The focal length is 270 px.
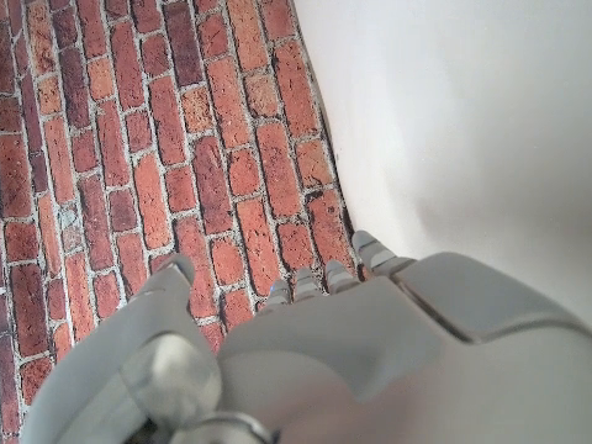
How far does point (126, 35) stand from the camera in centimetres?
58.0

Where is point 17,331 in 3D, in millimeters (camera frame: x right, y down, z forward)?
(-602, 217, 517)

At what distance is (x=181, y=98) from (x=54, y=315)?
0.522 m

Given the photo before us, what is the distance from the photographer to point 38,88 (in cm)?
57.9

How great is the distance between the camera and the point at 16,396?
0.503 m

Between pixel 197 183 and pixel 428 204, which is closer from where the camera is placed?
pixel 428 204

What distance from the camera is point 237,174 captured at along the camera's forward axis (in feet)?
1.775

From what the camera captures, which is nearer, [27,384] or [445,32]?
[445,32]

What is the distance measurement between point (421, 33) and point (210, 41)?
53.9 centimetres

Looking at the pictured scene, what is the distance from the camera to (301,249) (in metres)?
0.526

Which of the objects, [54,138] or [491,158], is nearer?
[491,158]

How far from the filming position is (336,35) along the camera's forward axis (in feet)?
1.006

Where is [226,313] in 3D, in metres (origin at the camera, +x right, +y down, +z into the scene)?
(-0.137, 0.165, 0.516)

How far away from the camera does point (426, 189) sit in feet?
0.671

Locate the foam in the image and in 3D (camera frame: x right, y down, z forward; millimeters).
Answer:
(490, 123), at (86, -40, 136)

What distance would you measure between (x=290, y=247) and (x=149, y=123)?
384 mm

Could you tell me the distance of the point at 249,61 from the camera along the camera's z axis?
0.565 m

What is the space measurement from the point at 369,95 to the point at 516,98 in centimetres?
15.2
